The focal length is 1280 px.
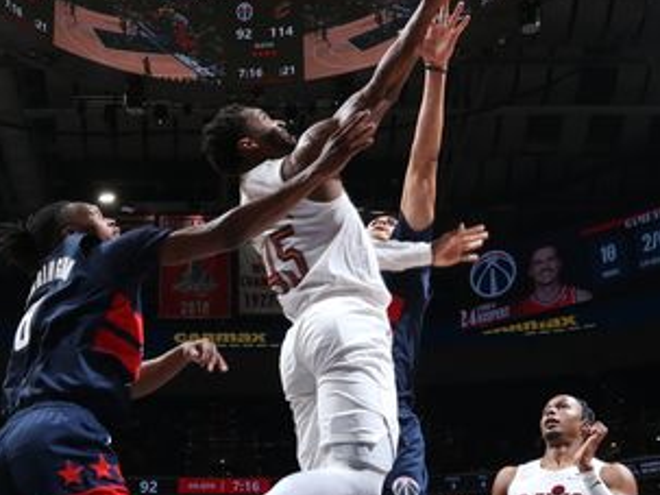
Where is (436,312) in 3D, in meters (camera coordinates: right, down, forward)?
(2.64, 1.66, 32.55)

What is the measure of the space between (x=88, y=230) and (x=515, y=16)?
11.6 metres

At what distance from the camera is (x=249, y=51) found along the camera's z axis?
13.1 m

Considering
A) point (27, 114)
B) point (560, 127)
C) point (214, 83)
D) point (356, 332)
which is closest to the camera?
point (356, 332)

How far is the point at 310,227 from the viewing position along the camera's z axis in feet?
16.3

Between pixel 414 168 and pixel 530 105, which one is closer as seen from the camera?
pixel 414 168

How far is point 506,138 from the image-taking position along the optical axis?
25.9m

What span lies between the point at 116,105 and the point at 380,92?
1609 centimetres

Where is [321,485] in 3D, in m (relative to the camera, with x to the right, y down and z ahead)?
(-0.03, 0.81, 4.36)

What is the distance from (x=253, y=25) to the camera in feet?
42.8

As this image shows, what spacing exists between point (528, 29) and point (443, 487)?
678 inches

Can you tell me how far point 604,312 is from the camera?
3040 cm

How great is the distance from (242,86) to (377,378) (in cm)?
884

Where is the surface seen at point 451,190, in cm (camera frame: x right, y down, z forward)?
(257, -118, 2813)

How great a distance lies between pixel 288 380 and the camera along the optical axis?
504cm

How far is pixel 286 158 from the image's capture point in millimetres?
4878

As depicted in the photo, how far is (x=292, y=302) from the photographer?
505cm

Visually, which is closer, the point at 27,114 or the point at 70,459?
the point at 70,459

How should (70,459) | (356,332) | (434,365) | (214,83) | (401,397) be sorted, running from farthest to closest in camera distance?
1. (434,365)
2. (214,83)
3. (401,397)
4. (356,332)
5. (70,459)

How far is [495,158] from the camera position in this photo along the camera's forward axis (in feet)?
87.7

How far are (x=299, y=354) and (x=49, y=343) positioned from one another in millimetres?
1033

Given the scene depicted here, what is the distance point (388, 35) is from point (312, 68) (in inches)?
32.4
